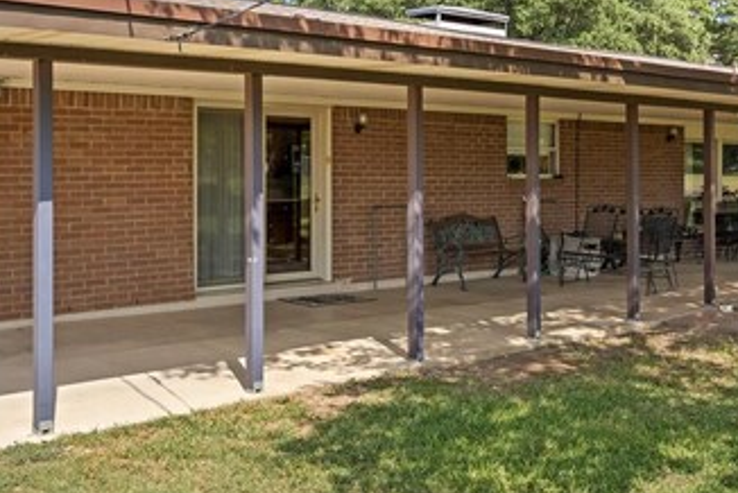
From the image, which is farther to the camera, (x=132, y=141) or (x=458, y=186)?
(x=458, y=186)

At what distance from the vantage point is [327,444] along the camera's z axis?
16.8 feet

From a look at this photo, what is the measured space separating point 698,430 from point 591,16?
26021 mm

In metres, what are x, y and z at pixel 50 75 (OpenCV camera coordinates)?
(-1.84, -0.99, 5.25)

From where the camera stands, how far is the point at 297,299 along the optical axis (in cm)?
1027

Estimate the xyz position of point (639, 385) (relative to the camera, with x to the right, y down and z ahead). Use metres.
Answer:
(1.88, 0.96, 6.50)

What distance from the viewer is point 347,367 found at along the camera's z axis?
7029 mm

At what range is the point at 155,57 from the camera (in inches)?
220

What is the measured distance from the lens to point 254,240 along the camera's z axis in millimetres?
6213

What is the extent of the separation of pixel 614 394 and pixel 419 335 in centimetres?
162

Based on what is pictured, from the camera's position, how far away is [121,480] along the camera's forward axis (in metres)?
4.54

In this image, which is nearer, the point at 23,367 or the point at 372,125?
the point at 23,367

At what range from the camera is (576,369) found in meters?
7.00

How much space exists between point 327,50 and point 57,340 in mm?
3786

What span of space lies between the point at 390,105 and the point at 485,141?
193cm

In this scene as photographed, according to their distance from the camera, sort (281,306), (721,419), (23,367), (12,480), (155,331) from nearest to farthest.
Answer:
1. (12,480)
2. (721,419)
3. (23,367)
4. (155,331)
5. (281,306)

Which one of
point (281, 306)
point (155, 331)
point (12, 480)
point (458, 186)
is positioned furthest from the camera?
point (458, 186)

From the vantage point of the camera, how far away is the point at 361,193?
11.4m

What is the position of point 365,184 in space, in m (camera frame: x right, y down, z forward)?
(-0.04, -0.78, 11.40)

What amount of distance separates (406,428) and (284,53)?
236 cm

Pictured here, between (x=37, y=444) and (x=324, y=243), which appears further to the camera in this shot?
(x=324, y=243)

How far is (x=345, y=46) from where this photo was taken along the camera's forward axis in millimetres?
5768

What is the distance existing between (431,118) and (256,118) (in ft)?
20.4
